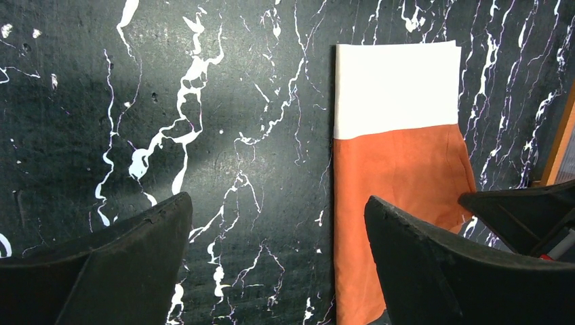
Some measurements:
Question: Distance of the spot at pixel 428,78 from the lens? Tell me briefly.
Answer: Somewhere near 0.286 m.

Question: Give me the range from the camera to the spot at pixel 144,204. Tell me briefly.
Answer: Estimated at 0.198 m.

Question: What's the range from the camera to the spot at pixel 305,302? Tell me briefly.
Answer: Estimated at 0.294 m.

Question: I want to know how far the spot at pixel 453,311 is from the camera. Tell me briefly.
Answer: Around 0.072 m.

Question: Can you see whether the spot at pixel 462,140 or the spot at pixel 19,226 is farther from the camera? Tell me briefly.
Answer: Farther: the spot at pixel 462,140

